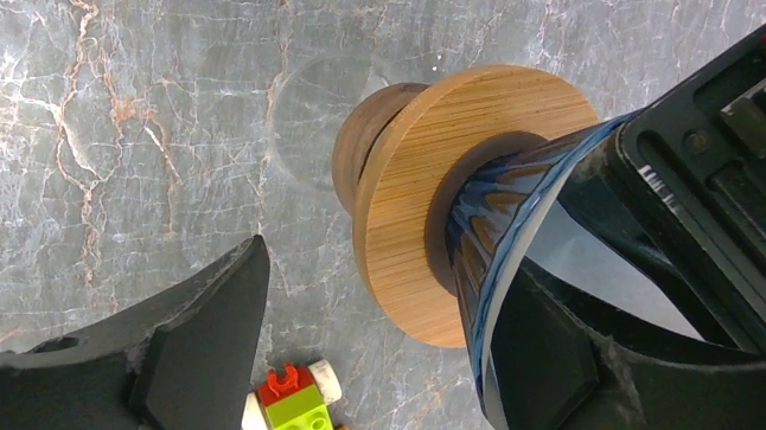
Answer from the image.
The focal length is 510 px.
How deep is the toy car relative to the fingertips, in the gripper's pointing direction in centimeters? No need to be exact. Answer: 1
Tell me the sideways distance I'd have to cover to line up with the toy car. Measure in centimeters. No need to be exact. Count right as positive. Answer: -5
